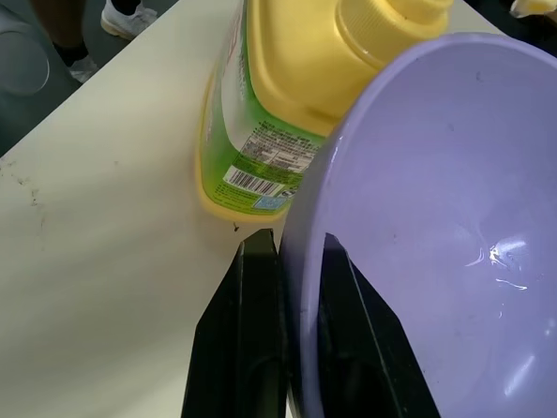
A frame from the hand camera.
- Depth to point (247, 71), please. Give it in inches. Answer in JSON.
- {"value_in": 5.5}
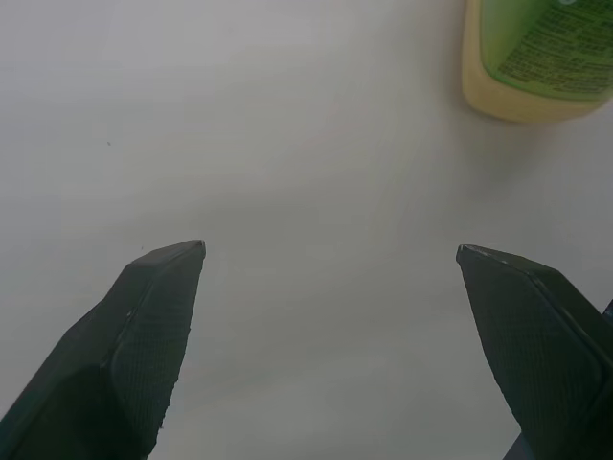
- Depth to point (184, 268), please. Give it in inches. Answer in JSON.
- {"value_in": 3.4}
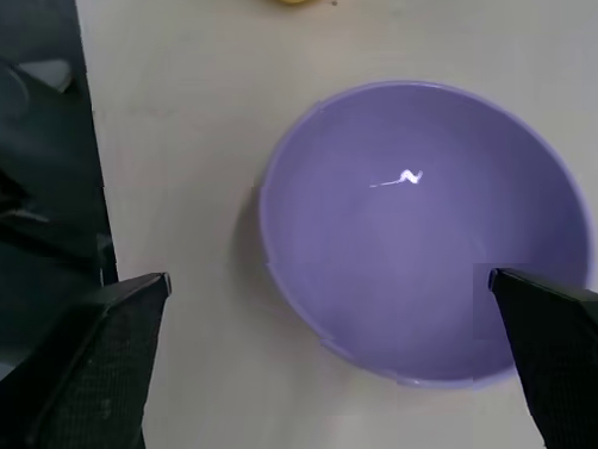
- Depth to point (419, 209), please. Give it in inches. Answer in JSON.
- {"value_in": 9.3}
